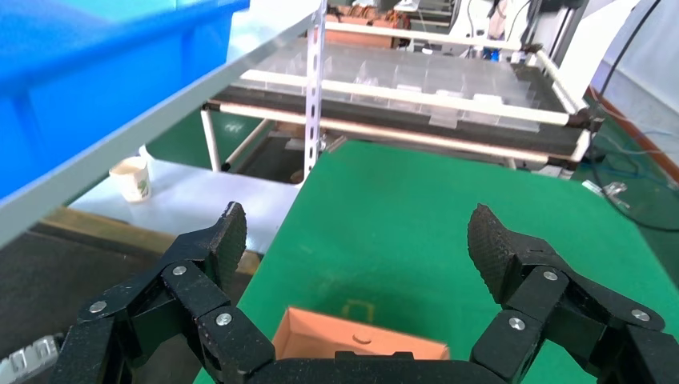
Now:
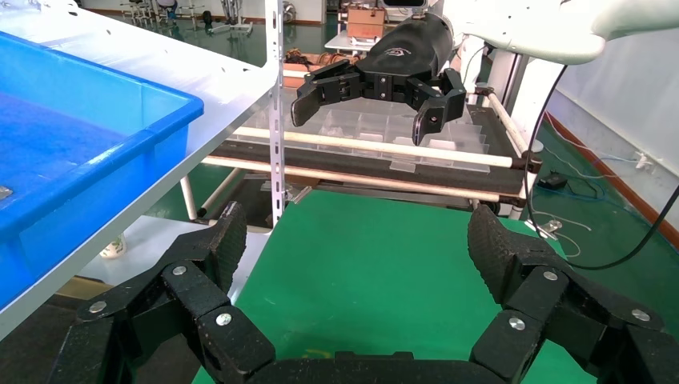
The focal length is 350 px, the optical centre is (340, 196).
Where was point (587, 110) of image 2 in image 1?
[634, 80]
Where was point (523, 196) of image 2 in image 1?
[576, 158]
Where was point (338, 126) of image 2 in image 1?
[373, 76]
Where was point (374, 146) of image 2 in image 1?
[412, 98]
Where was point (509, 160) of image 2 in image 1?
[565, 116]
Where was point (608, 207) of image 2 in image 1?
[649, 184]
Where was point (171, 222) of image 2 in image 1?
[197, 171]
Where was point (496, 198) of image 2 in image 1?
[544, 159]
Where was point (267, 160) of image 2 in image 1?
[300, 106]
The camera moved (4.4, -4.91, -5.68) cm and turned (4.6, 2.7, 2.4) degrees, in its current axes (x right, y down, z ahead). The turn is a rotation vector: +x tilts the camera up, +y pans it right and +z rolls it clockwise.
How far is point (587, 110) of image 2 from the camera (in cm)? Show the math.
Same point in image 1: (634, 80)
Lens distortion: small
Without the rotation = (634, 80) rotated by (-4.6, -2.7, -2.4) degrees = (596, 103)
Parallax in x = 596 - 587 = 9 px, too small to triangulate
Depth ≈ 299.1 cm
